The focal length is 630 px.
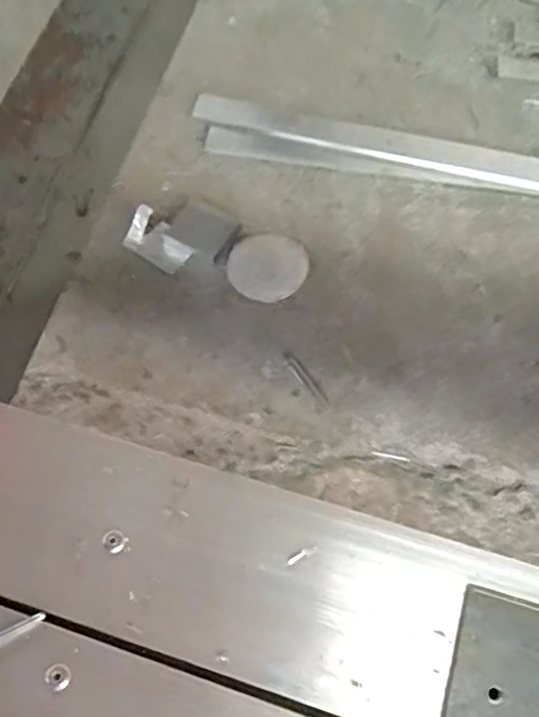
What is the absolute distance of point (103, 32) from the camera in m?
0.567

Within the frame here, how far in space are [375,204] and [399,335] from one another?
22.8cm

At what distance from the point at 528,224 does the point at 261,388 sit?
49.4 centimetres

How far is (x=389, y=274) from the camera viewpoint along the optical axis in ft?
3.154

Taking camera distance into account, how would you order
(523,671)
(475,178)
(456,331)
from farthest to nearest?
1. (475,178)
2. (456,331)
3. (523,671)

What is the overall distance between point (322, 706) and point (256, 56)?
1151mm

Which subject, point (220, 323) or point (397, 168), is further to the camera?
point (397, 168)

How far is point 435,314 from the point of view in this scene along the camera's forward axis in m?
0.944

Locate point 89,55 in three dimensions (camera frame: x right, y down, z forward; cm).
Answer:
(-15.6, -26.3, 55.8)

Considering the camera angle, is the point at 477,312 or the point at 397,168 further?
the point at 397,168

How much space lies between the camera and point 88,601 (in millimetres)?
263

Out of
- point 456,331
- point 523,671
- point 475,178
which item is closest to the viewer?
point 523,671

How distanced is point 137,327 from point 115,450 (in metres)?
0.683

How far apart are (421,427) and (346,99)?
0.582 metres

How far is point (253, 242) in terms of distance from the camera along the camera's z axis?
964 millimetres

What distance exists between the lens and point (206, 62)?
1155 mm

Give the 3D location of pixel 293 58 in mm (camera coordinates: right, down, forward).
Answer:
(43, -539, 1167)

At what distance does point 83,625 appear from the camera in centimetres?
25.9

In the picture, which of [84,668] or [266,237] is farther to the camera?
[266,237]

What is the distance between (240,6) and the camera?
46.89 inches

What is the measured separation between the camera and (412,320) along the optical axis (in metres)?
0.941

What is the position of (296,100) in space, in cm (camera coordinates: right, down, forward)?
(4.6, -44.3, 111.4)

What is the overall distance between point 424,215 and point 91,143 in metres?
0.621
